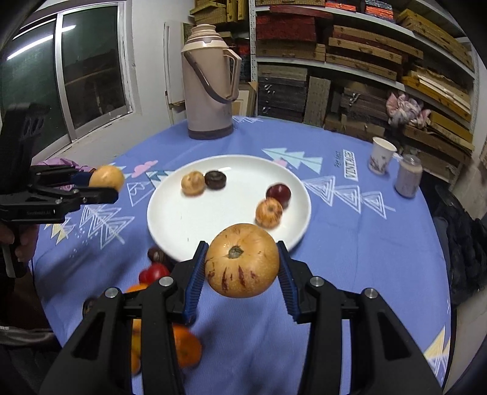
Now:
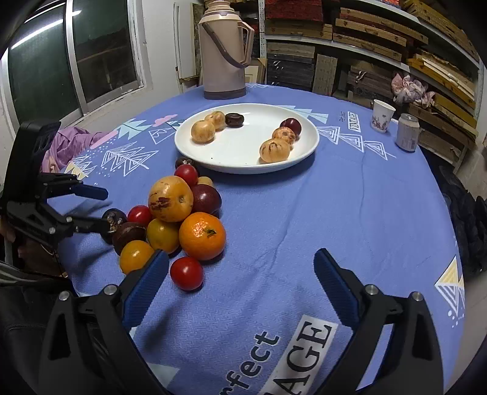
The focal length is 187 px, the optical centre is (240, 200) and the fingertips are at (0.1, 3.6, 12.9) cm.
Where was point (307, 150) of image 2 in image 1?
[296, 231]
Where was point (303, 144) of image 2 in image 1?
[292, 218]
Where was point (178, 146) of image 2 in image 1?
[150, 227]
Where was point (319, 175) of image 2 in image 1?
[307, 260]
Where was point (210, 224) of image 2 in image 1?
[183, 346]
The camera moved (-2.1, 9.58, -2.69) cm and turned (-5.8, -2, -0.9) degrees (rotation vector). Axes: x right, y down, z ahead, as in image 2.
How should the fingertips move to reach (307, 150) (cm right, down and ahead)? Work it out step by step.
Match in image 1: (296, 231)
Lens distortion: too large to triangulate
Depth ~ 27.5 cm
Right of the camera ~ 10.5 cm
Down from the camera ~ -7.9 cm
Offset = (right, down, depth) - fingertips = (10.5, -7.9, 27.5) - (0.1, 3.6, 12.9) = (10.4, -11.5, 14.6) cm
Between the fingers? no
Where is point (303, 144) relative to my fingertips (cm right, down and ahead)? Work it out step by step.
Match in image 1: (292, 218)
Lens distortion: too large to triangulate
Depth ~ 30.5 cm
Right of the camera ~ 10.9 cm
Down from the camera ~ -9.8 cm
Offset = (right, down, depth) - fingertips = (10.9, -9.8, 30.5) - (0.1, 3.6, 12.9) = (10.8, -13.4, 17.6) cm
Between the fingers? no
